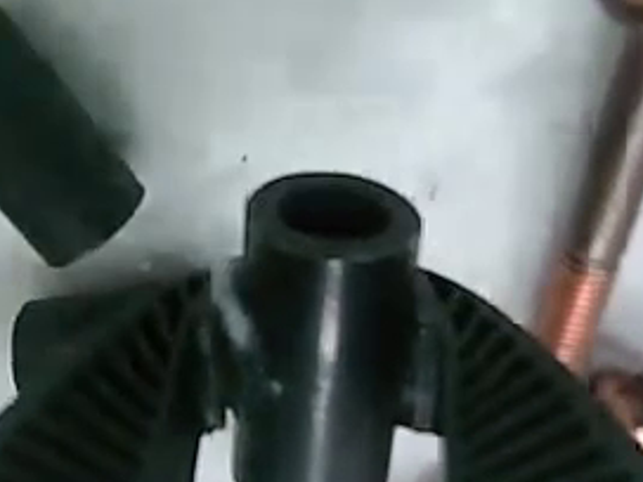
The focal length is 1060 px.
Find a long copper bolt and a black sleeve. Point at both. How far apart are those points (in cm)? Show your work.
Long copper bolt: at (632, 138), depth ≈ 14.6 cm
Black sleeve: at (325, 395), depth ≈ 11.9 cm
Gap in the image plane ≈ 5.0 cm
Depth gap = 14.6 - 11.9 = 2.7 cm
Total distance = √(gap in the image plane² + depth gap²) = √(5.0² + 2.7²) = 5.7 cm
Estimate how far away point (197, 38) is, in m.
0.15
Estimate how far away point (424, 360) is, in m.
0.12
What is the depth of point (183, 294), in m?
0.12
